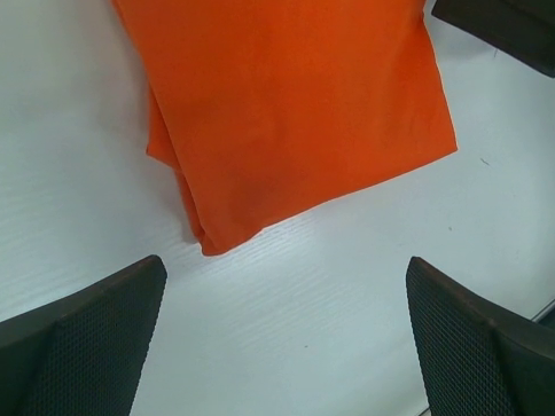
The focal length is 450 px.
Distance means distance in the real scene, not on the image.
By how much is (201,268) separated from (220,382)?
0.085 meters

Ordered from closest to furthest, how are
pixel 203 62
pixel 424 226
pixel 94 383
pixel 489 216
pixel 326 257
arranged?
1. pixel 94 383
2. pixel 203 62
3. pixel 326 257
4. pixel 424 226
5. pixel 489 216

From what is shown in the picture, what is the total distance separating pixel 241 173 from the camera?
0.248 metres

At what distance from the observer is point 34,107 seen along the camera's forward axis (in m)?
0.208

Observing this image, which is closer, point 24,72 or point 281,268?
point 24,72

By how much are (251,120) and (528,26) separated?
6.38 inches

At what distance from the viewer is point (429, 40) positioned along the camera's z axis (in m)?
0.300

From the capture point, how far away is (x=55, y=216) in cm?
22.3

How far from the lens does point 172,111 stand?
0.222 metres

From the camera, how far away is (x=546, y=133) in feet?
1.539

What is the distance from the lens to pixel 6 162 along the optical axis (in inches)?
8.13

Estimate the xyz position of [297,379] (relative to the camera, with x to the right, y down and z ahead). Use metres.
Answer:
(0.016, 0.132, 0.342)

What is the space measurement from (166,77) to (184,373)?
0.179 m

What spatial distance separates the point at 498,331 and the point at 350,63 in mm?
217

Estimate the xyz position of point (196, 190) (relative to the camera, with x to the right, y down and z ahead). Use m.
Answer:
(-0.042, -0.009, 0.238)

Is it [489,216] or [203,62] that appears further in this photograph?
[489,216]

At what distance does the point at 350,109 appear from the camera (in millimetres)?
273

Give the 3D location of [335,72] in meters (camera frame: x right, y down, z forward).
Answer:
(0.034, -0.080, 0.264)

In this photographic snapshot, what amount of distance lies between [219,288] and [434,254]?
0.705 feet

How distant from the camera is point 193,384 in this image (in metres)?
0.290

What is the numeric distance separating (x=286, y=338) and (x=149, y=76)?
20.4cm

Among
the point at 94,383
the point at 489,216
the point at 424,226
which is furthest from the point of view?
the point at 489,216

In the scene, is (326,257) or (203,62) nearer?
(203,62)
